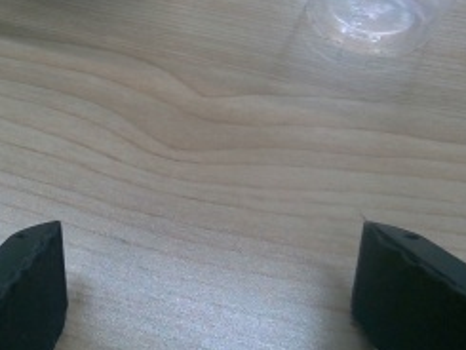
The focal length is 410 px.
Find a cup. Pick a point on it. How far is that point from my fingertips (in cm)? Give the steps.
Where the fingertips would meet: pixel (206, 255), depth ≈ 11.2 cm
Cup: pixel (371, 25), depth ≈ 15.7 cm
Forward = object depth - fingertip depth = 15.7 - 11.2 = 4.5 cm
Right of the fingertips ≈ 6.7 cm
Down from the fingertips ≈ -8.5 cm
Straight-line distance = √(forward² + right² + down²) = √(4.5² + 6.7² + (-8.5)²) = 11.7 cm
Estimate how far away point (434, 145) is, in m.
0.129
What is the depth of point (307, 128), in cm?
13.3
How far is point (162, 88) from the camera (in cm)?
14.2
